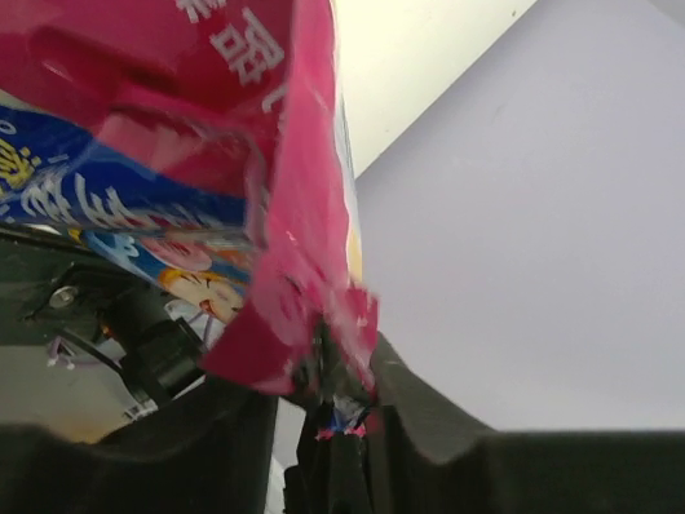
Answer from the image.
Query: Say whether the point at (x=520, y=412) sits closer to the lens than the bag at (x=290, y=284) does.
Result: no
